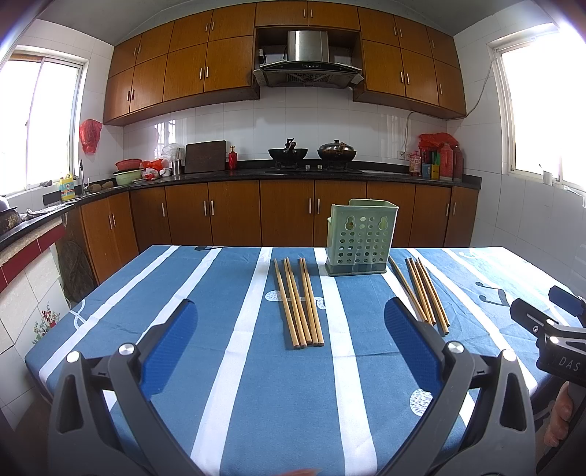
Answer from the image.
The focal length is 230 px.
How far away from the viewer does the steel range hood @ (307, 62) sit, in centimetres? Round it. 128 centimetres
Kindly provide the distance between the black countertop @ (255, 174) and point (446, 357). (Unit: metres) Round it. 1.53 metres
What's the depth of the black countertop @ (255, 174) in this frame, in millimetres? 1479 millimetres
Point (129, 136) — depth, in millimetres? 1840 millimetres
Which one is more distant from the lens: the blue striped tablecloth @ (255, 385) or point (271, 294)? Point (271, 294)
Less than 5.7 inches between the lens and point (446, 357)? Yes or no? Yes
